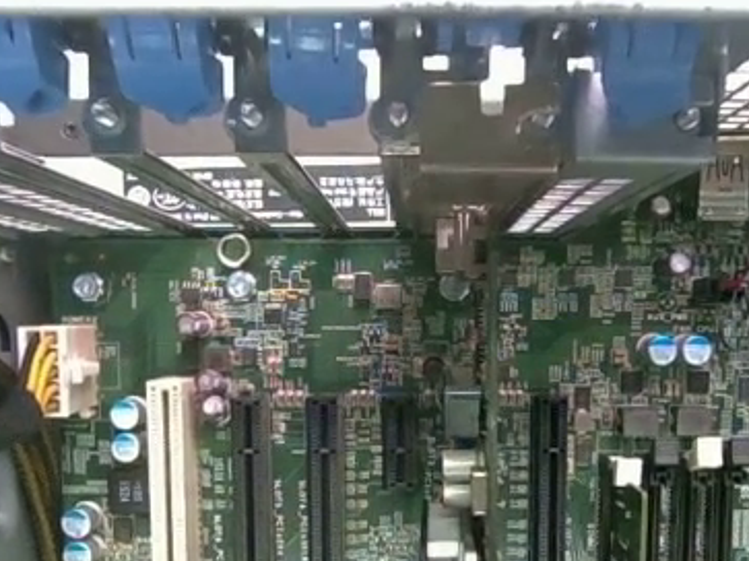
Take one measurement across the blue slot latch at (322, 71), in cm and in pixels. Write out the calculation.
Physical span ≈ 1.2 cm
Edges: (269, 71), (366, 71)
Apparent span = 366 - 269 = 97 px
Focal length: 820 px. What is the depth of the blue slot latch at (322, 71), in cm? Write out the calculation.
Depth = focal length * physical span / apparent span = 820 * 1.2 / 97 = 10.1 cm
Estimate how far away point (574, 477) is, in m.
0.228
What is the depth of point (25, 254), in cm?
22.0
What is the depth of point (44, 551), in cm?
22.3
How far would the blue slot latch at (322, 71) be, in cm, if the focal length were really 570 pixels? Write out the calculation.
Depth = focal length * physical span / apparent span = 570 * 1.2 / 97 = 7.1 cm
